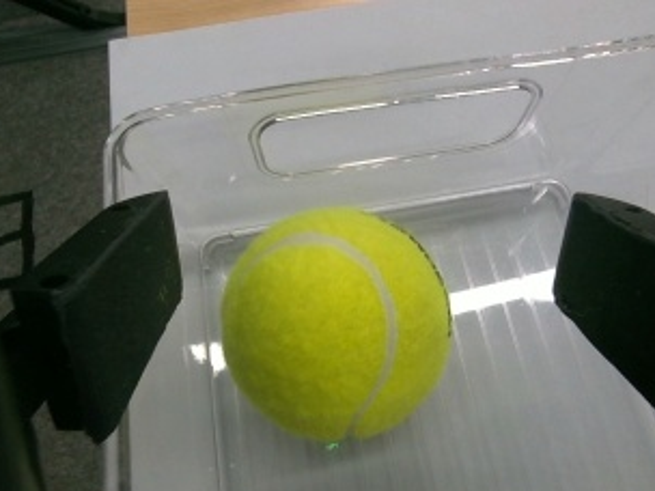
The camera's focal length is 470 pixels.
[request] the tennis ball at x=337, y=319 broader than 35 millimeters
(yes/no)
[reply] yes
[request] please estimate depth for the tennis ball at x=337, y=319
I need it in mm. Use a full sentence.
[reply] In this image, the depth of the tennis ball at x=337, y=319 is roughly 109 millimeters.
